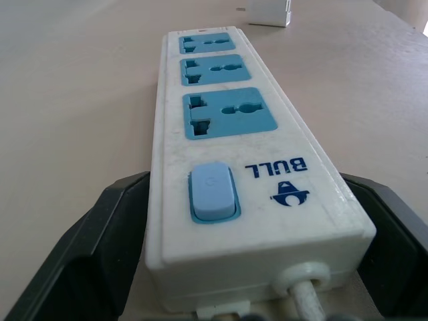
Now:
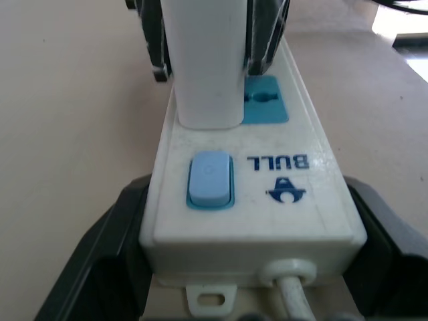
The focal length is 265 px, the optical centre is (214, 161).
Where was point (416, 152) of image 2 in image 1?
out of view
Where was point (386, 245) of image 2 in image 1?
on the gripper
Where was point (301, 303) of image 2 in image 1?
on the gripper
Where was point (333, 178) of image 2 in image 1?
on the gripper
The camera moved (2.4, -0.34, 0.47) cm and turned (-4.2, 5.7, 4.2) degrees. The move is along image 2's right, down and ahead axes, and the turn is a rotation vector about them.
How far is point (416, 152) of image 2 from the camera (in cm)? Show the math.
Match in image 1: out of view, so can't triangulate
Estimated depth: about 11.7 cm
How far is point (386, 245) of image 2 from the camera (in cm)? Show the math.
Match in image 1: it moves with the camera, so can't triangulate
Estimated depth: about 5.9 cm
